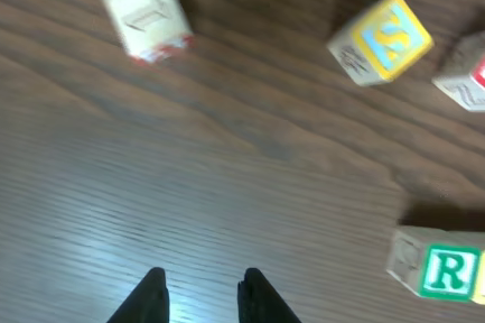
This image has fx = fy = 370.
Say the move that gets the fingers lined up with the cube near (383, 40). Right by 0.087 m, then up by 0.048 m
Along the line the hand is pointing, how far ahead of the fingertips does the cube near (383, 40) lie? 0.108 m
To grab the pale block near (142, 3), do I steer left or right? Left
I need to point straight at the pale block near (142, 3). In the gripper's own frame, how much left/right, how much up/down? Left by 0.026 m, then up by 0.064 m
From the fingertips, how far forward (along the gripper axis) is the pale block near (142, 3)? 0.108 m
